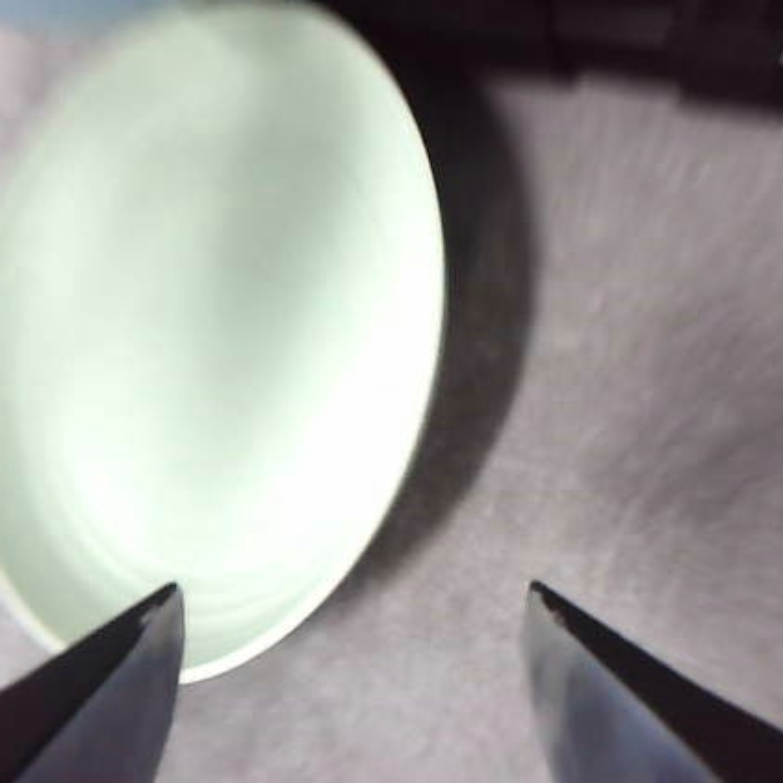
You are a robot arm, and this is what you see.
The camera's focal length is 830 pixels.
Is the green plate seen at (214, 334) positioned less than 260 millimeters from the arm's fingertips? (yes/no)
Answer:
Yes
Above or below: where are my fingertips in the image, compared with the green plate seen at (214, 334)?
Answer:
Below
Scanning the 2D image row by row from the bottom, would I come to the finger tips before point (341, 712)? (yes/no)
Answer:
No
